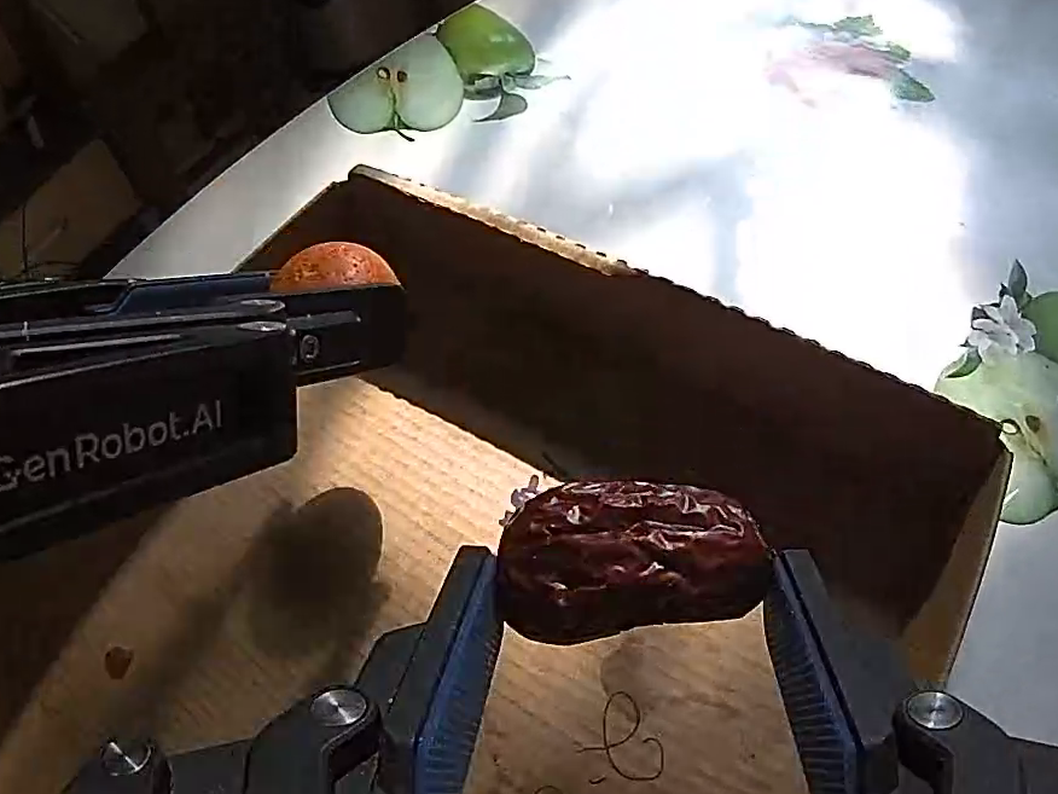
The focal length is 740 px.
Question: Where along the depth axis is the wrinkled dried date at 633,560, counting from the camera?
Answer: 4 in

